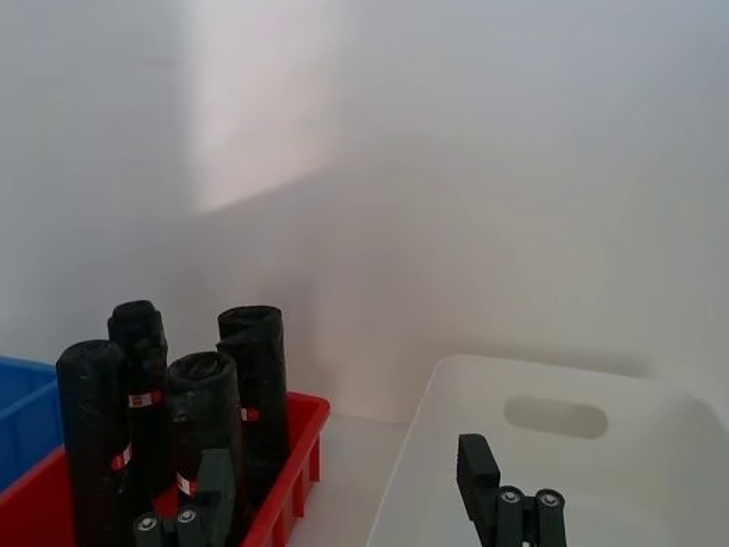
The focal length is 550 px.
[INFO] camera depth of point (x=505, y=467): 47 cm
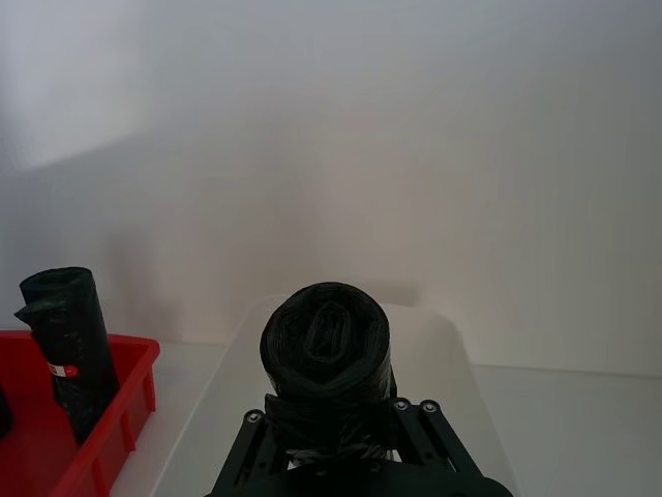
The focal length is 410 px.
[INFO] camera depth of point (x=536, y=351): 49 cm
